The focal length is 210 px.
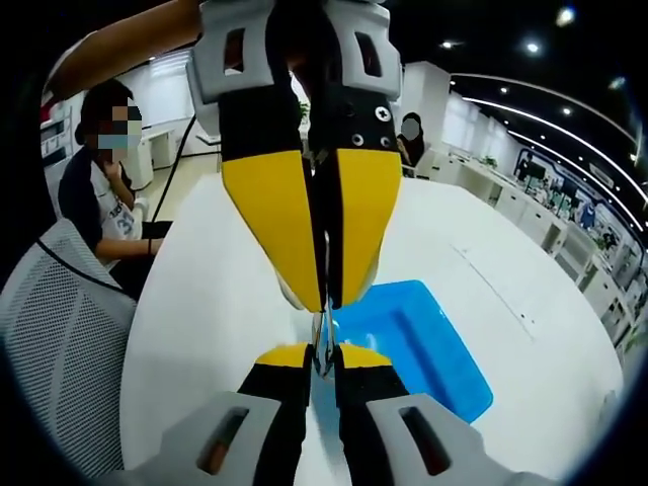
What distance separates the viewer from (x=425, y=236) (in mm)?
427

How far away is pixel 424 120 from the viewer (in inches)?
133.77

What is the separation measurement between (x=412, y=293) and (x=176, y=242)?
14.37 inches

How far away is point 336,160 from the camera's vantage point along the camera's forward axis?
0.176 ft

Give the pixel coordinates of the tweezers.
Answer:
(321,341)

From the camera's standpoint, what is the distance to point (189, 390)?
0.14 meters

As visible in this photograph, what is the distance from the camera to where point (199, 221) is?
363 millimetres

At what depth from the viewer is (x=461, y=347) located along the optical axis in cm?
15.6

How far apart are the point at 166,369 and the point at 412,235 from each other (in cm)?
46.3

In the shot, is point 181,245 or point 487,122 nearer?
point 181,245

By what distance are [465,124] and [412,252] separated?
18.088 ft

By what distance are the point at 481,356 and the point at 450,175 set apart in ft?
10.41

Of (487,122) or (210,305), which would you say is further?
(487,122)

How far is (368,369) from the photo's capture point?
7.7 cm

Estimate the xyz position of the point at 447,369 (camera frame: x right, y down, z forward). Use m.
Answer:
(0.122, 0.123, 0.166)

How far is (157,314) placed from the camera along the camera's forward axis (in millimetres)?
189

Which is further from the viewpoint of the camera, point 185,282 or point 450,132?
point 450,132

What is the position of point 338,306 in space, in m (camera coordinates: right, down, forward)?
(0.004, 0.019, 0.067)
